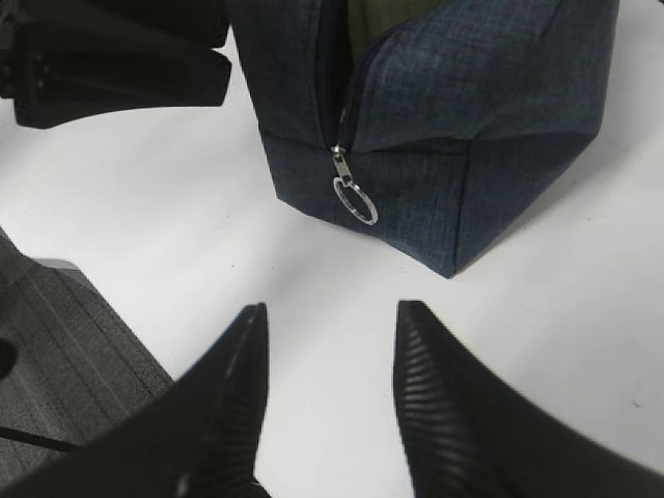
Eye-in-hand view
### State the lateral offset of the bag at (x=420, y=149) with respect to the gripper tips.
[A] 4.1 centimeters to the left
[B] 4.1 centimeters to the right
[B] 4.1 centimeters to the right

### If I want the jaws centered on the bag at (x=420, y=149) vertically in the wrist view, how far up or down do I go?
1.4 centimeters up

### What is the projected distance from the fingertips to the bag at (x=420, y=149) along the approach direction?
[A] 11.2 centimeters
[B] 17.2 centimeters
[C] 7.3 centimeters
[A] 11.2 centimeters

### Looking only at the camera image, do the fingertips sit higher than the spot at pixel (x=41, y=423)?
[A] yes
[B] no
[A] yes

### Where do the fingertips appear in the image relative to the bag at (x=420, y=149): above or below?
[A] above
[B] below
[B] below

